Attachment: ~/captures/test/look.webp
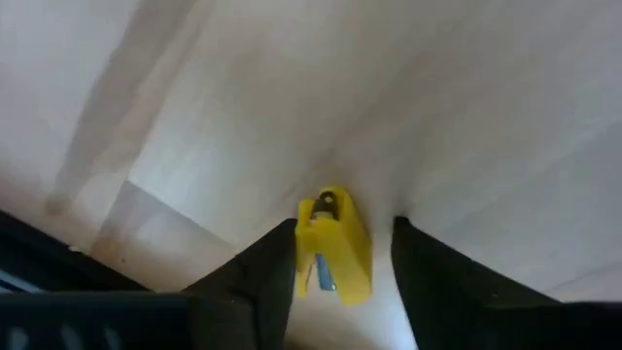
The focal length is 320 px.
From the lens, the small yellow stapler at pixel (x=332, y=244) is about 9.1 centimetres away.
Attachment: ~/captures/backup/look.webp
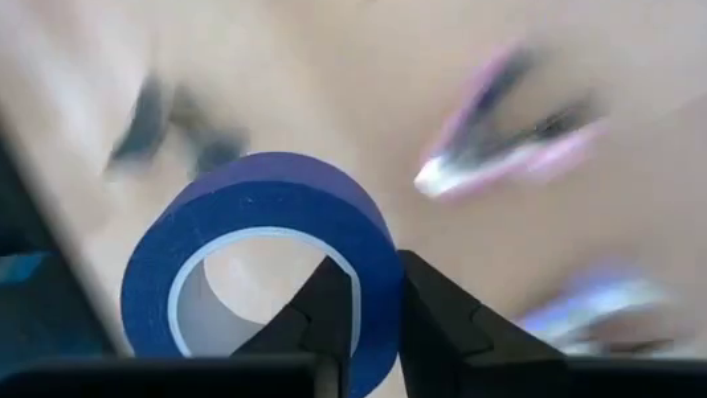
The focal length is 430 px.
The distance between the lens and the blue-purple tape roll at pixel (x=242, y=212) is 8.8 centimetres.
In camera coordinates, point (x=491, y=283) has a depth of 18.1 centimetres.
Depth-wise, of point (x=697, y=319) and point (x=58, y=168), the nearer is point (x=697, y=319).
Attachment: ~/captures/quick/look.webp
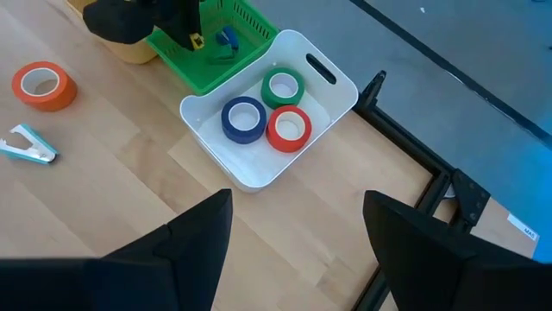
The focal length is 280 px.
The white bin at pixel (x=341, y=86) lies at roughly 37.7 centimetres from the camera.
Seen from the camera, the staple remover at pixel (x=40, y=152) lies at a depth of 34.0 centimetres.
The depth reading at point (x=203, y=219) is 7.7 centimetres.
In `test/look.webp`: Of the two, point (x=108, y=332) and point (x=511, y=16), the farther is point (x=511, y=16).
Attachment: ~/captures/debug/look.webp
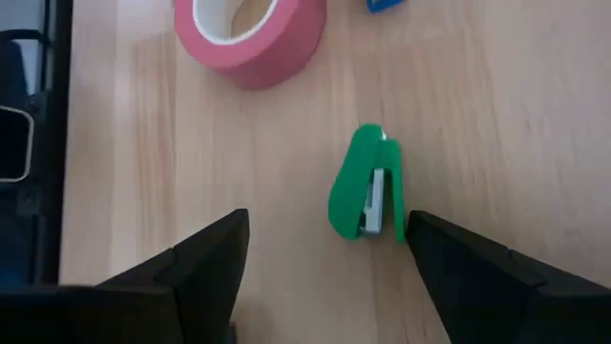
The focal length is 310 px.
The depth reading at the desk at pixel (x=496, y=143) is 9.3 centimetres.
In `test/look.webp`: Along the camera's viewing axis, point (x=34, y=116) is 10.2 centimetres out.
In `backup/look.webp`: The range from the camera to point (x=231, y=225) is 8.9 centimetres.
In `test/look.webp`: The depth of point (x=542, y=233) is 9.9 centimetres.
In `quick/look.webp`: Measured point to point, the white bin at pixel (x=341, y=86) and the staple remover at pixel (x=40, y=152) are 38.8 centimetres apart.
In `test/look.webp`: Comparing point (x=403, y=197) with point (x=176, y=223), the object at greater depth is point (x=176, y=223).
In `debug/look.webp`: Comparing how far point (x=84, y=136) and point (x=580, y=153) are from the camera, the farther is point (x=84, y=136).
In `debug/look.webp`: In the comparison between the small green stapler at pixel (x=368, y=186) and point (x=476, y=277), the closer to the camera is point (x=476, y=277).
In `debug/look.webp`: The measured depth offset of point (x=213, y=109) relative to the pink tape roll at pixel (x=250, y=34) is 2.9 centimetres.
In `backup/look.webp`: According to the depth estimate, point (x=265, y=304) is 21.8 centimetres from the camera.
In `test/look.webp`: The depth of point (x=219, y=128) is 9.5 centimetres.
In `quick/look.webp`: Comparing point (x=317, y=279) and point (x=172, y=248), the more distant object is point (x=317, y=279).
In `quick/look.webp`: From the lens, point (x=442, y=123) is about 150.3 centimetres away.
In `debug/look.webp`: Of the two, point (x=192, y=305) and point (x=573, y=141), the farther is point (x=573, y=141).
